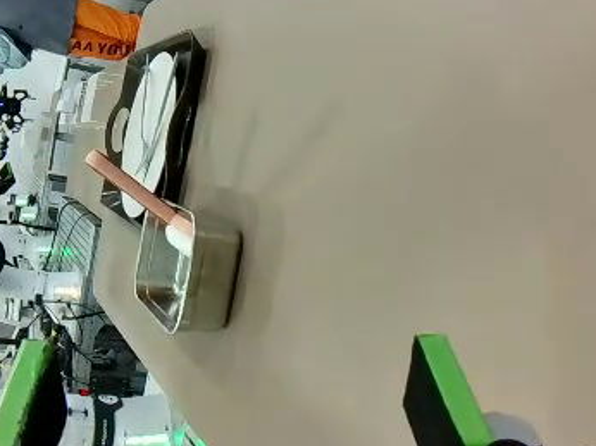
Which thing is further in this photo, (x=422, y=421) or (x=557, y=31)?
(x=557, y=31)

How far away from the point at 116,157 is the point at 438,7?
2.852 ft

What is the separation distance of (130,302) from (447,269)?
674 millimetres

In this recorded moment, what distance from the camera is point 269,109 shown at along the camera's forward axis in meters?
0.616

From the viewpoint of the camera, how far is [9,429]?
0.105 m

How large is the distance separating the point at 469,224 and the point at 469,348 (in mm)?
73

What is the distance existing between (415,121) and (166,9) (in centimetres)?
75.1

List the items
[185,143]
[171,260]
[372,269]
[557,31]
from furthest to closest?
[185,143] → [171,260] → [372,269] → [557,31]

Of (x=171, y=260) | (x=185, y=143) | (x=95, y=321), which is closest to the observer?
(x=171, y=260)

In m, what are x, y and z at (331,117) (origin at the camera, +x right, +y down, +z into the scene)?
(0.028, -0.087, 0.512)

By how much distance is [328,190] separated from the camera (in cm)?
50.3

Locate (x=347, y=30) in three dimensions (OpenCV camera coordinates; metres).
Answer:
(0.043, -0.162, 0.510)

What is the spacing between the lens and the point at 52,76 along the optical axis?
4286mm

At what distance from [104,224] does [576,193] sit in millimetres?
1027

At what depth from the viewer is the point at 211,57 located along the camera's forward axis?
2.582 ft

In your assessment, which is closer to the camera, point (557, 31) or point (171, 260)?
point (557, 31)

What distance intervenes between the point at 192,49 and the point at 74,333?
1.660m

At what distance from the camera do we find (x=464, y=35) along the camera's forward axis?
1.254 ft

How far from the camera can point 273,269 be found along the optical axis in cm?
56.1

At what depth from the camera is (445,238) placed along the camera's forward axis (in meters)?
0.379

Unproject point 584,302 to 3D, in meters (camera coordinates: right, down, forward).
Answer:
(0.142, 0.040, 0.285)

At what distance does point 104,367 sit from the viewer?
2.138 m

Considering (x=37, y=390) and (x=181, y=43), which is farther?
(x=181, y=43)
